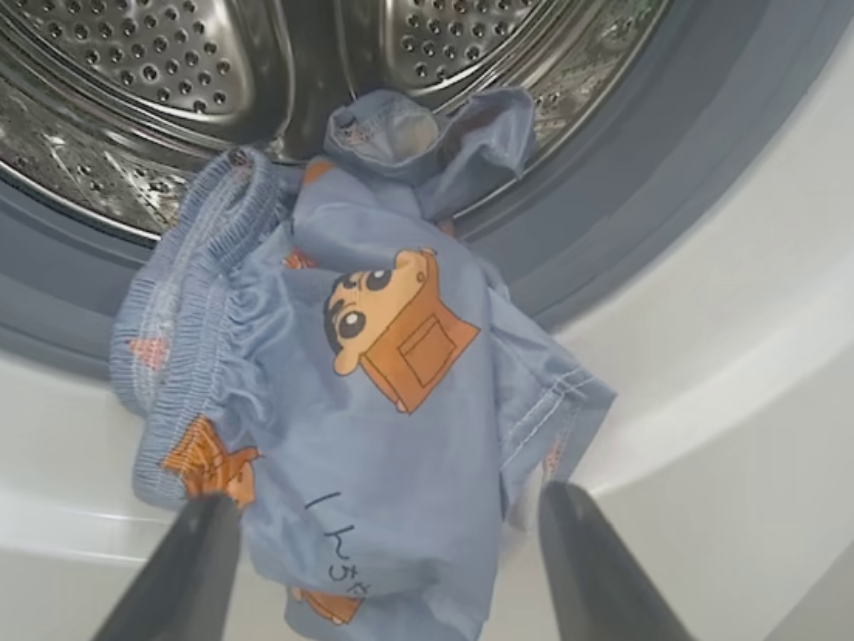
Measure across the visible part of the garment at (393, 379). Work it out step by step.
Actual size ~ 13.5 cm
Endpoints: (137, 451), (547, 337)
Size in pixels = sqrt((547 - 137)**2 + (451 - 337)**2) = 426 px
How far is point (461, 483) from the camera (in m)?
0.23
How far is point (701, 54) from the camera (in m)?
0.22
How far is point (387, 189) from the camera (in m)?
0.29
